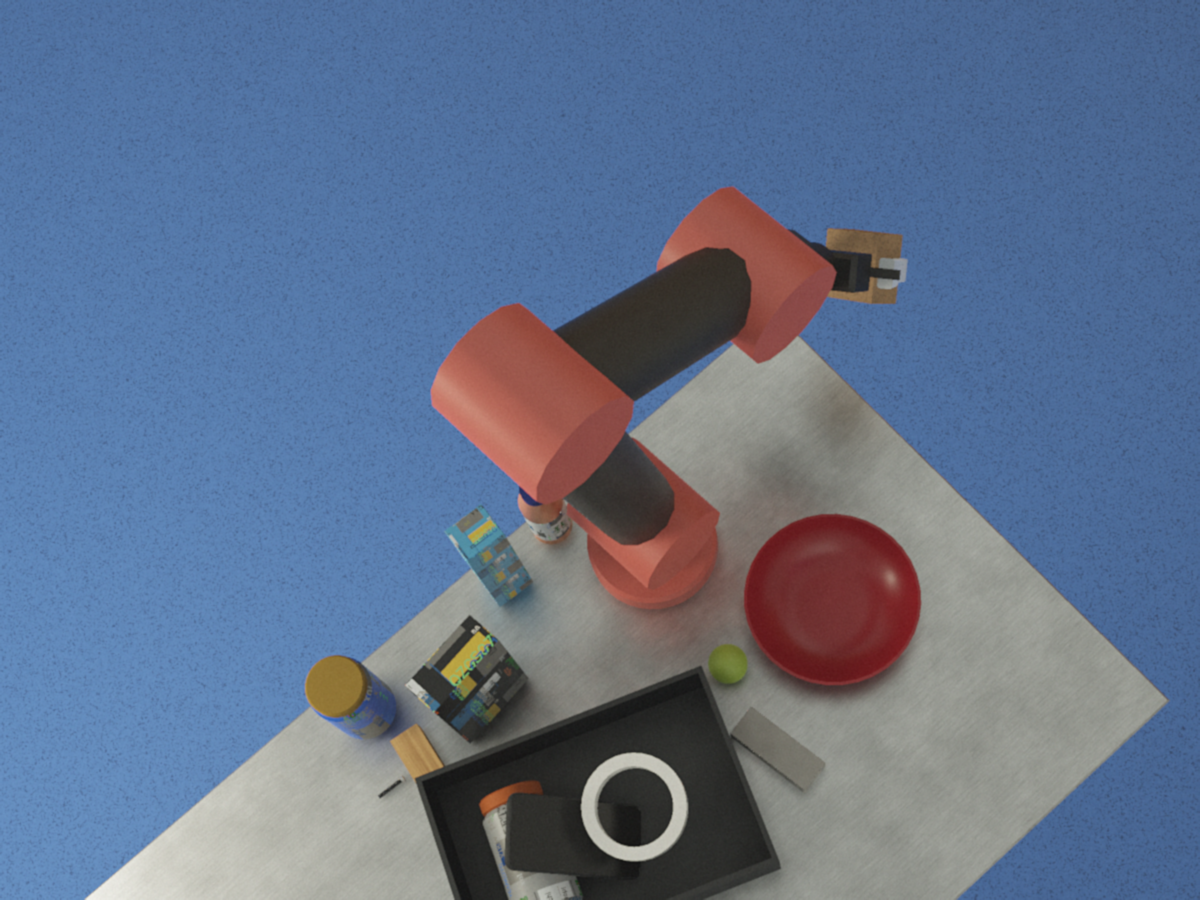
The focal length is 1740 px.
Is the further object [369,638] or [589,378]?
[369,638]

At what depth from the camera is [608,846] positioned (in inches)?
65.02

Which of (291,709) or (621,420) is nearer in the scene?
(621,420)

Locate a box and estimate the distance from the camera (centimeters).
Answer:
[468, 679], 162.2 centimeters

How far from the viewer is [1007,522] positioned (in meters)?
2.557

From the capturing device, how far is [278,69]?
9.695 feet

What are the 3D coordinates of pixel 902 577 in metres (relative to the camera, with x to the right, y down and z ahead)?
(0.304, 0.128, 1.750)

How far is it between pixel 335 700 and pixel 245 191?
4.685 feet

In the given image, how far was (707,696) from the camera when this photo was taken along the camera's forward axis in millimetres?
1693

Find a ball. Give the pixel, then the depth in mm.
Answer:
[727, 663], 1728 mm

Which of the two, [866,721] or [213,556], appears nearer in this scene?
[866,721]

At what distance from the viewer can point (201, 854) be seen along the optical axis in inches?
69.59

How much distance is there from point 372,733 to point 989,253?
138.5 centimetres

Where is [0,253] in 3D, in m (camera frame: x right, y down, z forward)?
(-1.000, -0.328, 2.902)

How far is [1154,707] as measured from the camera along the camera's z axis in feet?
5.594

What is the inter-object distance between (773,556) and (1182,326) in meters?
1.141

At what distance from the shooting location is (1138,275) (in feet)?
8.717

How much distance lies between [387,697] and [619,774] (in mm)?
246

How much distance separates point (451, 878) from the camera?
65.21 inches
